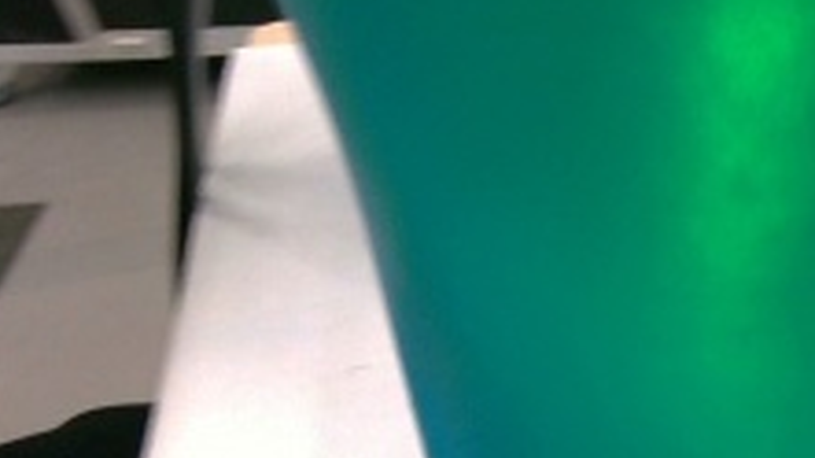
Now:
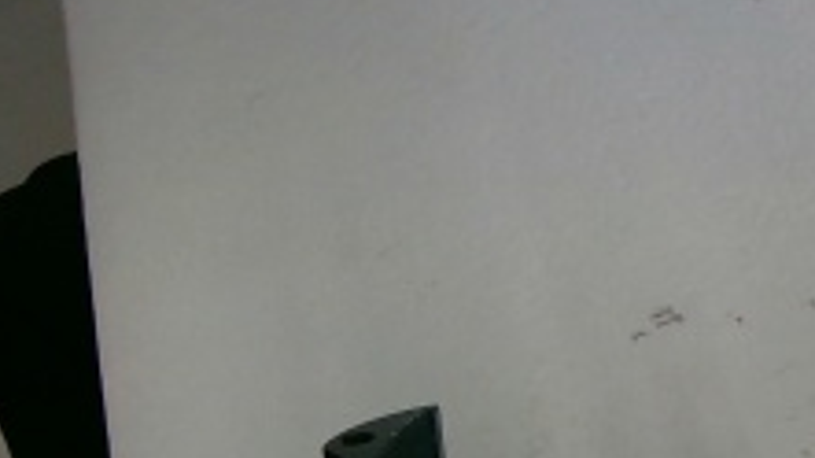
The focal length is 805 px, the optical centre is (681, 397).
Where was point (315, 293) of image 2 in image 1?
out of view
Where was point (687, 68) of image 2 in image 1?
hidden
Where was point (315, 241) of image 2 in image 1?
out of view
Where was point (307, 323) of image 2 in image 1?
out of view
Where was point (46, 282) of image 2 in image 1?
out of view
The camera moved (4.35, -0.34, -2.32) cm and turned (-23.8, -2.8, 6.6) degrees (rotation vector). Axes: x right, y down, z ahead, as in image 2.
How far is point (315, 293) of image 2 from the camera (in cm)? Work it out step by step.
Match in image 1: out of view, so can't triangulate
Estimated depth ≈ 24.5 cm
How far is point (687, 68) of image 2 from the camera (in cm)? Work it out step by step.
Match in image 1: hidden, so can't triangulate
Estimated depth ≈ 26.7 cm
